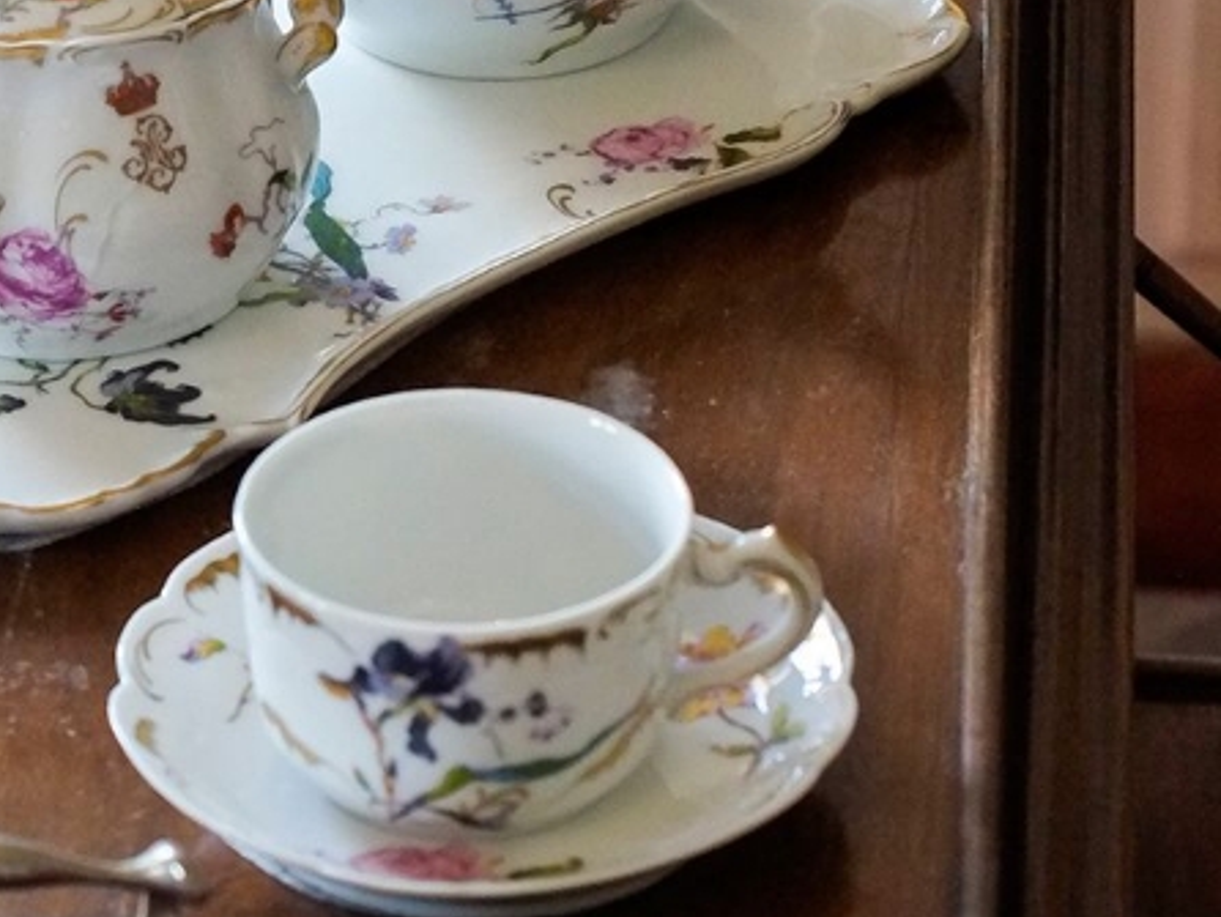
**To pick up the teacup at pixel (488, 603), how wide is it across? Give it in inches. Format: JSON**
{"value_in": 4.2}

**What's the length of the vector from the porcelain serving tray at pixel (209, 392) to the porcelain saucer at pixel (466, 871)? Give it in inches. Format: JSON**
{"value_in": 6.7}

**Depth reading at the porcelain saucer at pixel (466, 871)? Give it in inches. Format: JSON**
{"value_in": 35.6}

